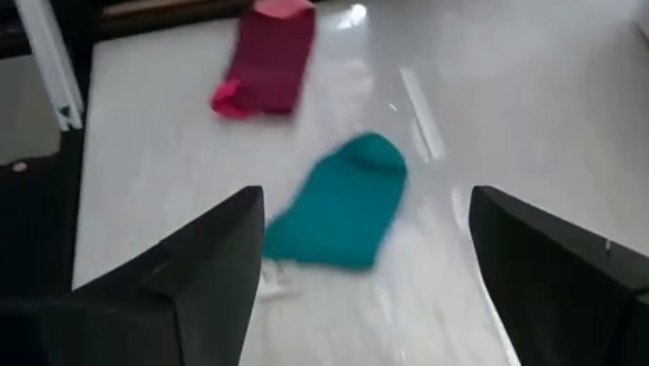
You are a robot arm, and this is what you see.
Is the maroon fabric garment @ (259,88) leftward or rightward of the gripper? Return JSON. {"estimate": "left"}
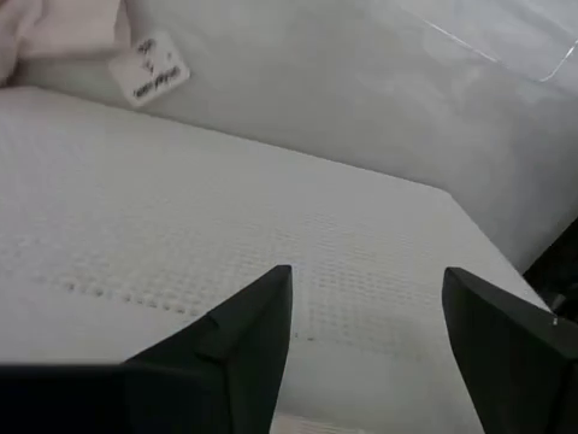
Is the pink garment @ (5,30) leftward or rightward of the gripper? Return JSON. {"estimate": "left"}
